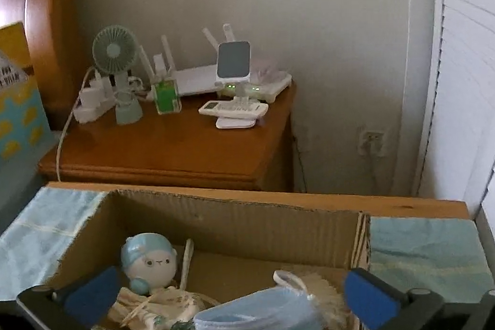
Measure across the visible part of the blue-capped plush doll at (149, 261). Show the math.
Actual span ≈ 4.7 cm
Edges: (141, 233), (157, 288)
Apparent span = √((157 − 141)² + (288 − 233)²) = 57 px
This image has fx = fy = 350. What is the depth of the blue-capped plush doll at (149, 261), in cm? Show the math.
Depth = focal length × actual span ÷ apparent span = 350 × 4.7 ÷ 57 = 28.9 cm
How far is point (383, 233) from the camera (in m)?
0.318
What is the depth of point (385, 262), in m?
0.291
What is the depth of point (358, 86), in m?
0.800
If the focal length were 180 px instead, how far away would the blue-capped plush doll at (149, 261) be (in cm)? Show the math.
Depth = focal length × actual span ÷ apparent span = 180 × 4.7 ÷ 57 = 14.8 cm
